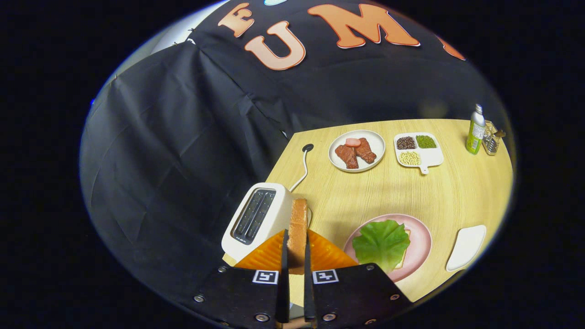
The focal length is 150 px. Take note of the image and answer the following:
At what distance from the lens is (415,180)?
311mm

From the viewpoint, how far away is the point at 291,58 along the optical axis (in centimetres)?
51.9

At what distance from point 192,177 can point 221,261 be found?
649 millimetres

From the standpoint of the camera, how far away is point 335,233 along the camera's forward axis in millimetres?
339

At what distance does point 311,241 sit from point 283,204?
0.615 feet

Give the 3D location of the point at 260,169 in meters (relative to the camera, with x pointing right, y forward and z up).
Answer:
(-0.264, 1.064, 0.007)

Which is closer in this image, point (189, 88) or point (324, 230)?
point (324, 230)

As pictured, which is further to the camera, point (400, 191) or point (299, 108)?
point (299, 108)

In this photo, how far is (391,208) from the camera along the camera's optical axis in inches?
12.03

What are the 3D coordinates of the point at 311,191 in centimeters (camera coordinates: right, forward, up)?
(4.5, 48.5, -7.7)

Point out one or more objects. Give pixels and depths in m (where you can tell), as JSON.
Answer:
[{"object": "empty white tray", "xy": [466, 246]}, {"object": "toaster", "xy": [256, 217], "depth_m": 0.291}, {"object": "green bottle", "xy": [475, 130]}, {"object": "pink plate", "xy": [422, 244]}, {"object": "leafy greens", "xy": [383, 243], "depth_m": 0.237}, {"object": "wooden table", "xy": [411, 192], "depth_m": 0.299}]

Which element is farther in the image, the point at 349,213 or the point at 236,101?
the point at 236,101

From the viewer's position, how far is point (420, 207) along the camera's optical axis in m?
0.259

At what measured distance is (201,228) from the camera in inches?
27.44

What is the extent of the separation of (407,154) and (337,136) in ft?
1.060

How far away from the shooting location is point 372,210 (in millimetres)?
332

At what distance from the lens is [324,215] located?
39.7 centimetres

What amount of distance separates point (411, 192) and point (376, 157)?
0.172 meters
